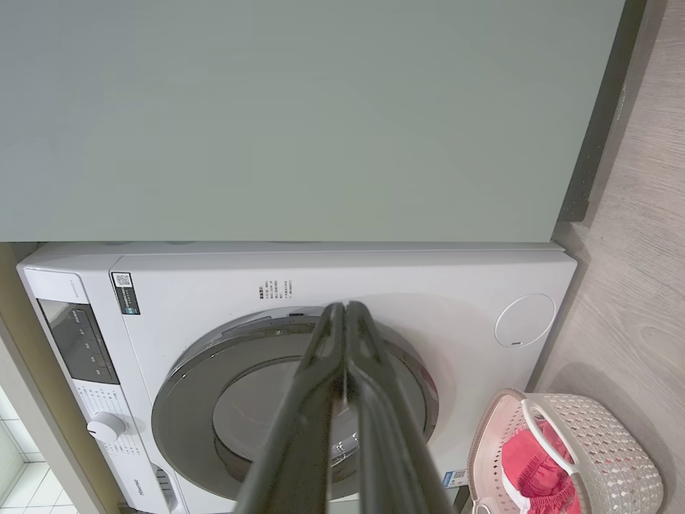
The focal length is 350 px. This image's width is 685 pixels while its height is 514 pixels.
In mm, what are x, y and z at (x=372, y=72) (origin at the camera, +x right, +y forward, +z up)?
(37, 437, 221)

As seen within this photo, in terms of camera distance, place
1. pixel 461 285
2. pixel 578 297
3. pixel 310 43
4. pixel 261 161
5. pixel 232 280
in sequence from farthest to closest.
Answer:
pixel 578 297, pixel 461 285, pixel 232 280, pixel 261 161, pixel 310 43

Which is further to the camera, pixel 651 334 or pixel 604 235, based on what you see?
pixel 604 235

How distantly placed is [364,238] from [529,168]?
0.258 meters

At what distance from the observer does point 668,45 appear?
1.536 ft

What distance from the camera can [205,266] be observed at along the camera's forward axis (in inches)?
19.58

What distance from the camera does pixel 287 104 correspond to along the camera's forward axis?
17.24 inches

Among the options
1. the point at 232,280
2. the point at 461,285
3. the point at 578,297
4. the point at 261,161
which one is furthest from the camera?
the point at 578,297

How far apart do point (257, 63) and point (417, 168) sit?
0.236 m

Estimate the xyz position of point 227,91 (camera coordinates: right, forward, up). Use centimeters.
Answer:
(-13.4, 42.4, 19.3)

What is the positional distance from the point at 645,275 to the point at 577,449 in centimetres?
26.9

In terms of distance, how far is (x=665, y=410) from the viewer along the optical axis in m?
0.445

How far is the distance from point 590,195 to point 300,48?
1.711 feet

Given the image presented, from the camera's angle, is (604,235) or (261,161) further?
(604,235)

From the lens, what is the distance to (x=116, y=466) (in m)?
0.665

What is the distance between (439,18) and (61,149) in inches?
18.66

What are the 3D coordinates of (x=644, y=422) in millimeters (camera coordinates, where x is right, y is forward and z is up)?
(443, 473, -241)

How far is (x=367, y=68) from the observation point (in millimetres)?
434

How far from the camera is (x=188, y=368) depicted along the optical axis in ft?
1.660

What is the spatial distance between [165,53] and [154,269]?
267mm

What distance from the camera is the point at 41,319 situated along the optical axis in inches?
20.46

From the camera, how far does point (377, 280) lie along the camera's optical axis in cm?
53.6

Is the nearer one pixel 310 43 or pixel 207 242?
pixel 310 43
